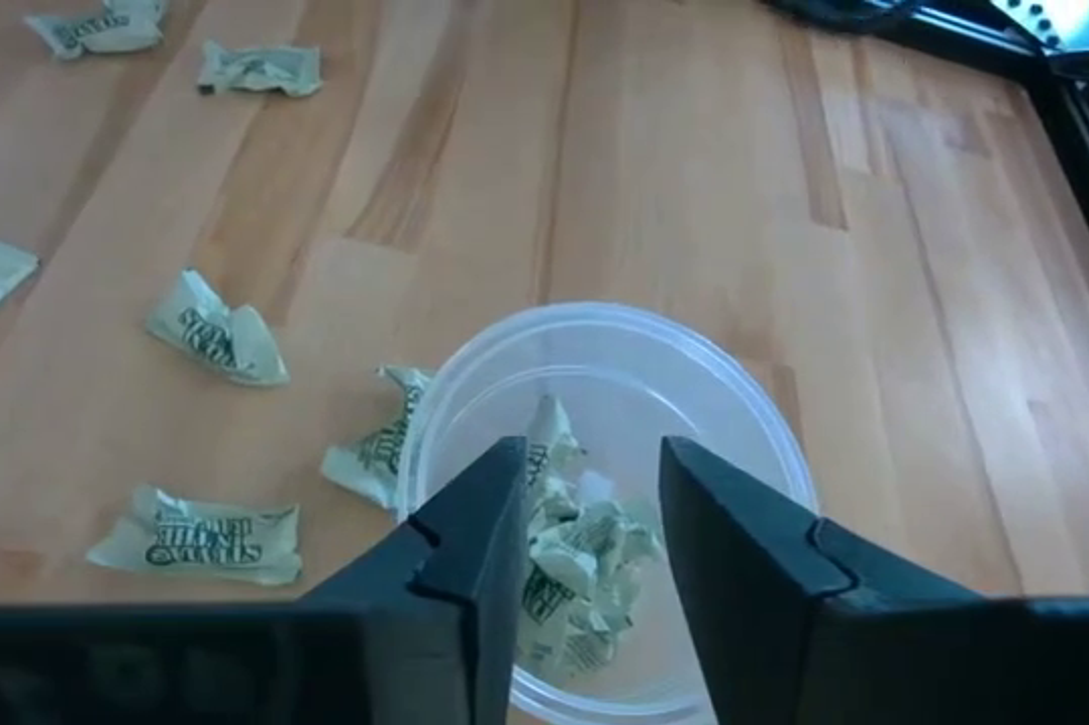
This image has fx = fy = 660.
Q1. Counting sideways only, which of the translucent cup located at x=645, y=382 or the green-and-white packet located at x=219, y=334 sits farther from the left side of the frame?
A1. the translucent cup

Q2. If the green-and-white packet located at x=219, y=334 were pulled directly toward the translucent cup located at x=645, y=382, would it move to the left or right in the image?
A2. right

